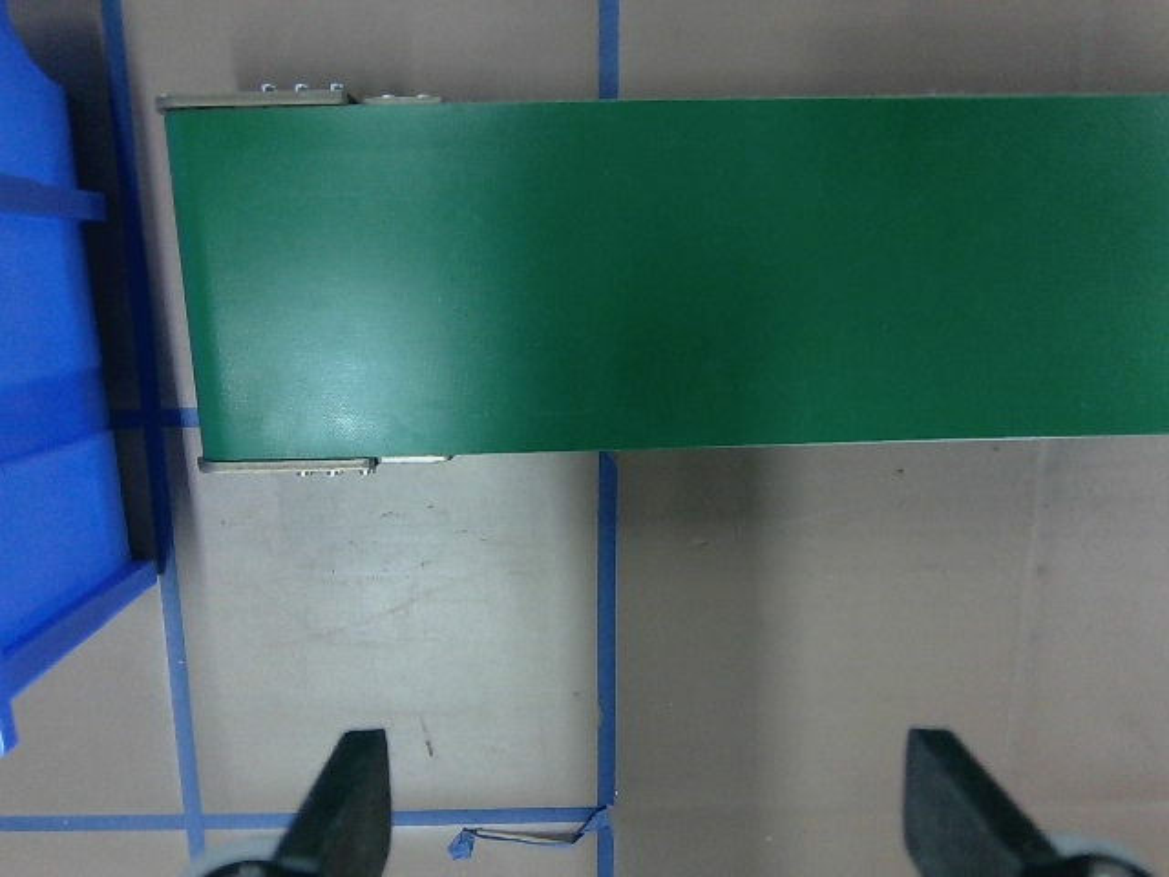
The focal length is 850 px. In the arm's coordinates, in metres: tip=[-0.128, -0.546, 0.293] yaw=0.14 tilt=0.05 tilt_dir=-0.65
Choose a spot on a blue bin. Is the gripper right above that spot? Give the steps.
Blue bin: at (70, 574)
Spot straight below the gripper: (596, 465)
Gap right in the image ≈ -0.251 m
Gap up in the image ≈ -0.036 m
Image right, in the arm's axes = (cos(yaw), sin(yaw)) = (cos(0.14), sin(0.14)) = (0.990, 0.140)
Image up, in the arm's axes = (-sin(yaw), cos(yaw)) = (-0.140, 0.990)
Move = gap right × image right + gap up × image up = -0.251 × (0.990, 0.140) + (-0.036) × (-0.140, 0.990) = (-0.243, -0.071) m
New position = tip + move = (-0.128, -0.546) + (-0.243, -0.071) = (-0.371, -0.617) m
Length of the move = √((-0.243)² + (-0.071)²) = 0.253 m
Lined up (within 0.02 m)? 0.253 ≥ 0.02, so no
